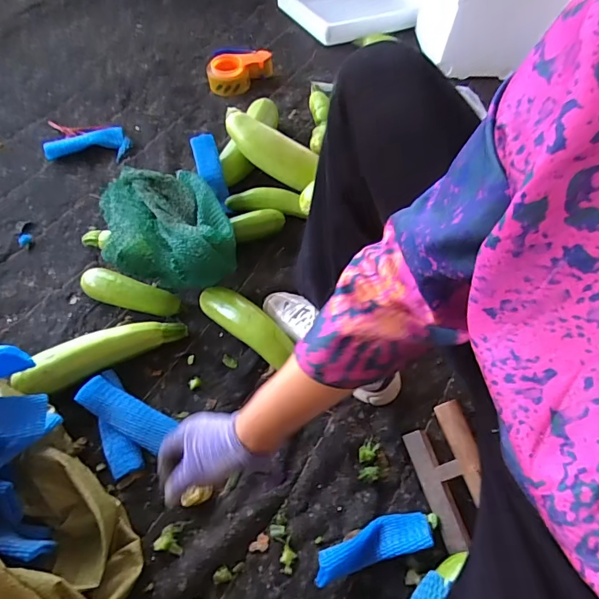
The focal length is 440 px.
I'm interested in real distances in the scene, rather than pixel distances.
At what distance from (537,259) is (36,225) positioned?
2.961 feet

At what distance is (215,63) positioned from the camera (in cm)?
104.0

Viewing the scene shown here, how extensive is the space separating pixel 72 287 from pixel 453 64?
1.04 meters

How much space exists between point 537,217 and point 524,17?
1140 millimetres

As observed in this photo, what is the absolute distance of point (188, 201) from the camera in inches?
30.18

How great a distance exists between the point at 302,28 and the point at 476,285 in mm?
1193

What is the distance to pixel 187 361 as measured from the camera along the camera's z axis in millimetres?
706

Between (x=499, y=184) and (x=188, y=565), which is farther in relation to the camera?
(x=188, y=565)

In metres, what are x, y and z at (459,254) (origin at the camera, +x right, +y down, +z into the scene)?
(0.100, -0.028, 0.272)

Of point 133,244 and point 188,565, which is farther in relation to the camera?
point 133,244

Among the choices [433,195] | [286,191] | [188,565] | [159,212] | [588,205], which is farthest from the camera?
[286,191]

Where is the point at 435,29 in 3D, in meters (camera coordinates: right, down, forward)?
(0.377, -0.748, 1.207)

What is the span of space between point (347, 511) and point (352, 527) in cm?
2.1

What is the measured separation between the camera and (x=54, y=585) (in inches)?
17.93

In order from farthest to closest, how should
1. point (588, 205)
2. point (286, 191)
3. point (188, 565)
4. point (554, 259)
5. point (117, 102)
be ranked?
point (117, 102) → point (286, 191) → point (188, 565) → point (554, 259) → point (588, 205)

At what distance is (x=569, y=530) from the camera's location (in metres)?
0.23

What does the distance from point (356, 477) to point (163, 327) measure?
1.234ft

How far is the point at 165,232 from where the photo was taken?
687 millimetres

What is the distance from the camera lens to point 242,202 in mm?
865

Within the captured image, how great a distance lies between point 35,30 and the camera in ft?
3.71

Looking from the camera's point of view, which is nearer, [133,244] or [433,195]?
[433,195]

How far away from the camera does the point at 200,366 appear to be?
2.312 feet

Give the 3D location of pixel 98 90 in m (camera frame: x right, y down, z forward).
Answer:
(-0.483, -0.503, 1.047)
